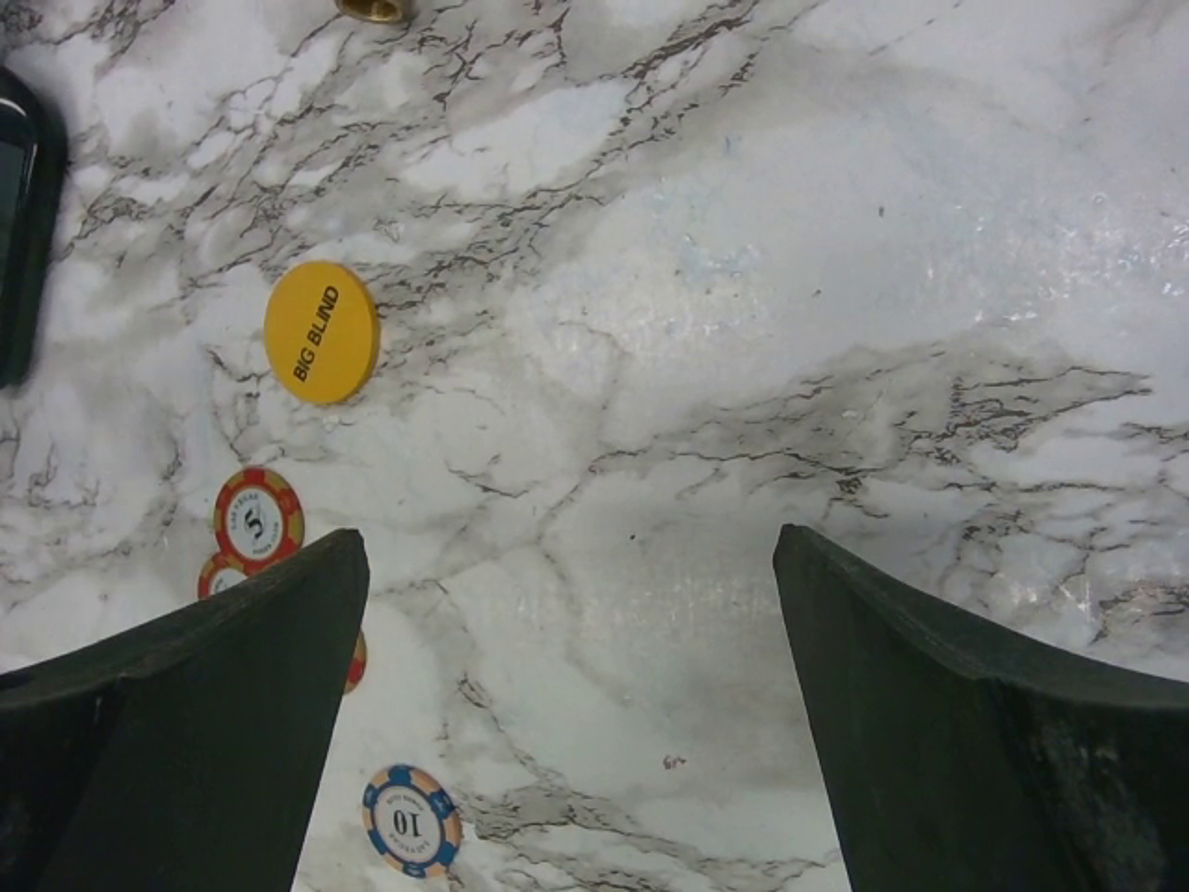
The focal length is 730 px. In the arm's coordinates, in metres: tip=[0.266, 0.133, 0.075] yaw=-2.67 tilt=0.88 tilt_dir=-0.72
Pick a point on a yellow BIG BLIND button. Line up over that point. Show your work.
Yellow BIG BLIND button: at (320, 320)
Spot straight below the gripper: (667, 505)
Error right in the picture ≈ -0.119 m
Error up in the picture ≈ 0.056 m
Picture right, in the arm's axes = (cos(yaw), sin(yaw)) = (cos(-2.67), sin(-2.67)) = (-0.891, -0.454)
Picture up, in the arm's axes = (-sin(yaw), cos(yaw)) = (0.454, -0.891)
Move = error right × picture right + error up × picture up = -0.119 × (-0.891, -0.454) + 0.056 × (0.454, -0.891) = (0.131, 0.004) m
Target = tip + move = (0.266, 0.133) + (0.131, 0.004) = (0.397, 0.137) m
Length of the move = √(0.131² + 0.004²) = 0.131 m
Lined up before the move (within 0.02 m)? 0.131 ≥ 0.02, so no
